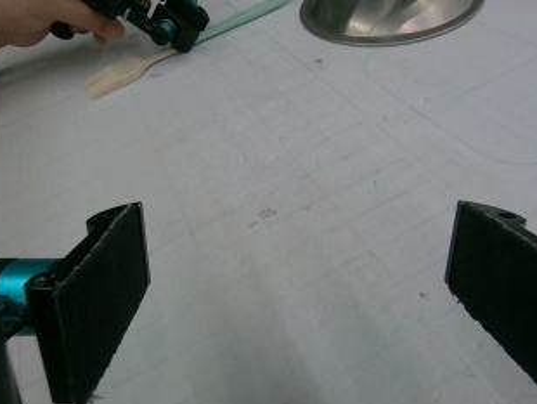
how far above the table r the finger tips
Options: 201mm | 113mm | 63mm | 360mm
63mm
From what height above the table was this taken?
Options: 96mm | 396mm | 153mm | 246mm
153mm
